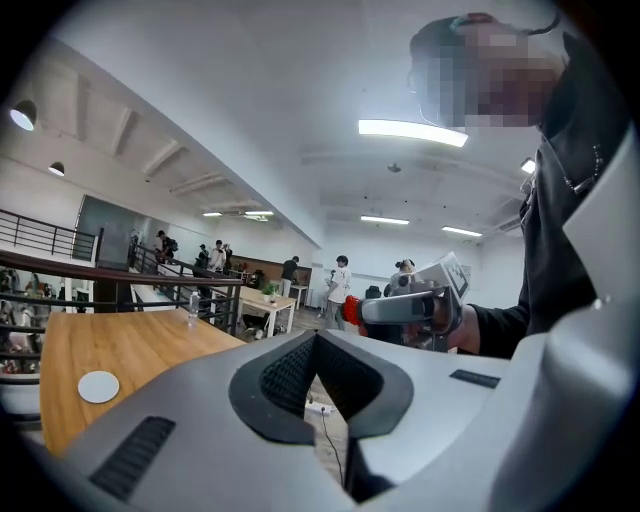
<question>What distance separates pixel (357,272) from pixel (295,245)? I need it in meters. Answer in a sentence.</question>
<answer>Measured in 3D, the distance from pixel (357,272) to pixel (295,245) is 2.09 m.</answer>
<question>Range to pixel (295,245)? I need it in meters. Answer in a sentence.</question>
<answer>Seen from the camera, pixel (295,245) lies at a depth of 4.78 m.</answer>
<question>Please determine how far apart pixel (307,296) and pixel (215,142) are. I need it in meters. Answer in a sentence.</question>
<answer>Between pixel (307,296) and pixel (215,142), the distance is 4.30 m.</answer>
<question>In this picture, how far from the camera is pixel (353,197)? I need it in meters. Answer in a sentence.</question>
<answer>Pixel (353,197) appears at a camera distance of 3.23 m.</answer>
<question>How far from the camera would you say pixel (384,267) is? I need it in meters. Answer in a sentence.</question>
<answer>The distance from the camera to pixel (384,267) is 4.27 m.</answer>
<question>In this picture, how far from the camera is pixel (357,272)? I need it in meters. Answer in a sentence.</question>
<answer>The z-distance from the camera to pixel (357,272) is 4.42 m.</answer>
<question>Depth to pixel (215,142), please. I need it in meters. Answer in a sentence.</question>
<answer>From the viewpoint of this photo, pixel (215,142) is 0.97 m away.</answer>
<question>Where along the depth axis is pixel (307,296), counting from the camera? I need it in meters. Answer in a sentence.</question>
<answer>Pixel (307,296) lies at roughly 4.64 m from the camera.</answer>
